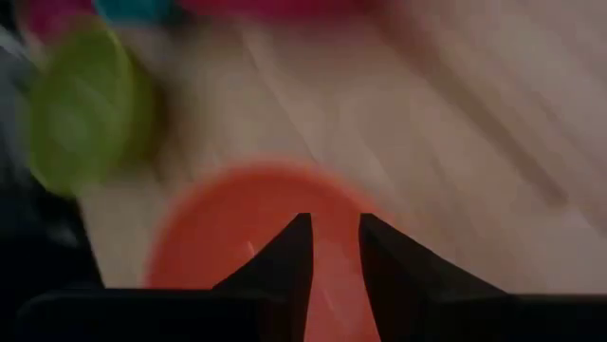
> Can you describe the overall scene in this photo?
A dim, blurry view shows a large orange-red bowl on a pale, wood-like surface, with dark gripper fingers in front of it. A green, rounded container is at the left, and parts of pink and teal objects show along the top edge.
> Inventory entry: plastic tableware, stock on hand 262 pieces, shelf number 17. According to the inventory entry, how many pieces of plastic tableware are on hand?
There are 262 pieces on hand.
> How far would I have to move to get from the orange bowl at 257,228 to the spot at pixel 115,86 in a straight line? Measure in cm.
25.3 cm.
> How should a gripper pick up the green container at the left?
Gently pinch its rim.
